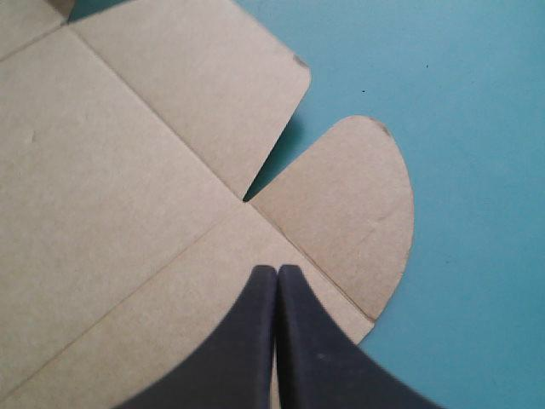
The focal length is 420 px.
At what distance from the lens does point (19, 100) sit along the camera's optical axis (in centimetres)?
29.1

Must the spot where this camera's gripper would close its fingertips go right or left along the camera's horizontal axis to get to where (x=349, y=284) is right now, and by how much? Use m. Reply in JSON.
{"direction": "right", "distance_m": 0.043}

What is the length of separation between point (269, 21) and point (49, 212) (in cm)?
21.7

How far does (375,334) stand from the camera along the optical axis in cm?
22.5

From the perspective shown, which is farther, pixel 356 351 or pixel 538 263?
pixel 538 263

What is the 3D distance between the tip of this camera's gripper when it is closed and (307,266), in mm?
123

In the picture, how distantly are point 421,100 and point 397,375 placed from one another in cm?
18.4

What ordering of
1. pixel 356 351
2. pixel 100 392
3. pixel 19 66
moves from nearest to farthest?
1. pixel 356 351
2. pixel 100 392
3. pixel 19 66

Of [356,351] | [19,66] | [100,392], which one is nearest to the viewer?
[356,351]

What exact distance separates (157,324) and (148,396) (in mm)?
177

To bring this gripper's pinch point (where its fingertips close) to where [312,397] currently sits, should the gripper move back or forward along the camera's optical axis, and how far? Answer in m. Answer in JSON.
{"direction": "back", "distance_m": 0.061}

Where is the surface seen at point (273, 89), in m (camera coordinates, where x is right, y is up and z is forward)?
(0.002, 0.067, 0.297)

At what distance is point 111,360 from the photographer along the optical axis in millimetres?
218

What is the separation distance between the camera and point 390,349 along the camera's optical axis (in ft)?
0.724

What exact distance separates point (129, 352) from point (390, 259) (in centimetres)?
15.1

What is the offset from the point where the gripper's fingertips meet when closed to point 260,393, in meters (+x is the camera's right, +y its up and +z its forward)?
(-0.003, 0.002, -0.060)

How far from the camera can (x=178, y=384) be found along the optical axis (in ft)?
0.211

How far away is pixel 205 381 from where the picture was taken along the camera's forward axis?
0.066m

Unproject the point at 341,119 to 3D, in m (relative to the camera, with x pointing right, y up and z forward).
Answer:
(0.049, 0.045, 0.294)

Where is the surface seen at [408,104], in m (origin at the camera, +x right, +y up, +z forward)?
(0.097, 0.057, 0.301)

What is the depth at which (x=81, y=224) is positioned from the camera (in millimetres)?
253

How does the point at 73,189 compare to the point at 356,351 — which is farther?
the point at 73,189

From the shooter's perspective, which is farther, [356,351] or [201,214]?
[201,214]

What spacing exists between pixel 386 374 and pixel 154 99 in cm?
26.2

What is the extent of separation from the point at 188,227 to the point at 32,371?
0.348ft

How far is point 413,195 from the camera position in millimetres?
265

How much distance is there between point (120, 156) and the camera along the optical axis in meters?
0.274
